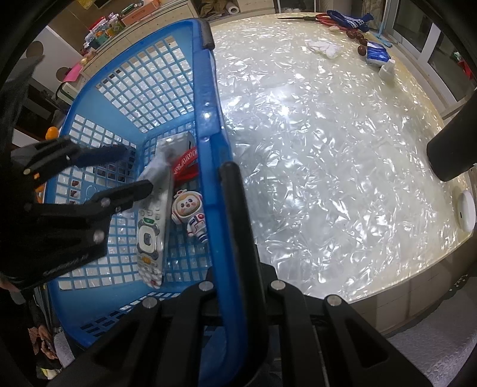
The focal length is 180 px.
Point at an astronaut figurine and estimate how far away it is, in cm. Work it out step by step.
Location: (187, 208)
Opposite edges: (184, 189), (190, 236)
Size in the image = sqrt((190 - 184)^2 + (236 - 189)^2) = 47 px
Real size: about 4.9 cm
Distance from the camera = focal length * real size / size in the image = 180 * 4.9 / 47 = 18.8 cm
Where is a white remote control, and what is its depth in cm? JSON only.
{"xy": [154, 216], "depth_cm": 18.2}
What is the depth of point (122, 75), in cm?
14.7
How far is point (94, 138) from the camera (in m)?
0.164
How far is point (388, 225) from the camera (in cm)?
15.7
